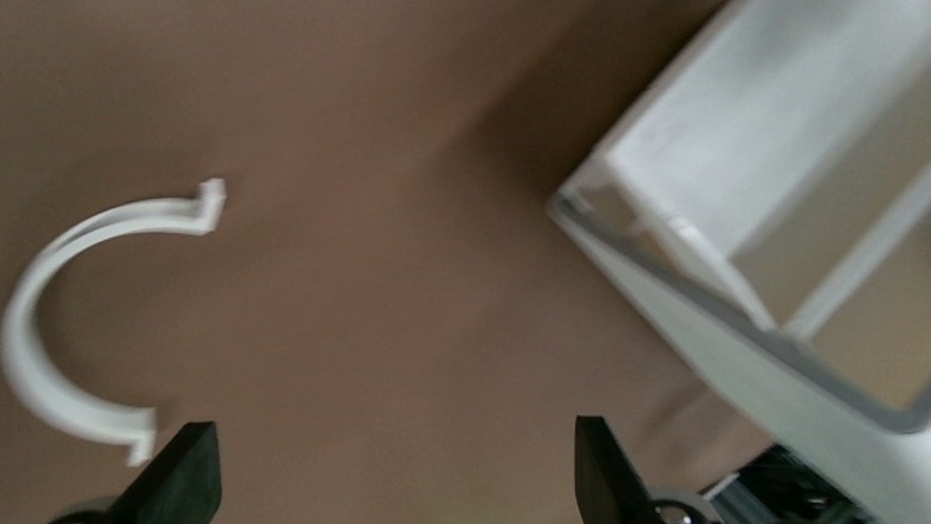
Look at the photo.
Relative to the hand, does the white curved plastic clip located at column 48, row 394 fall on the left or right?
left
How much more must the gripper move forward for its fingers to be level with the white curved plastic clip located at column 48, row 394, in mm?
196
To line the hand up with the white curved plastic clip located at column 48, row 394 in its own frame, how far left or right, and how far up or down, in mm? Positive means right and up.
(-229, -73)
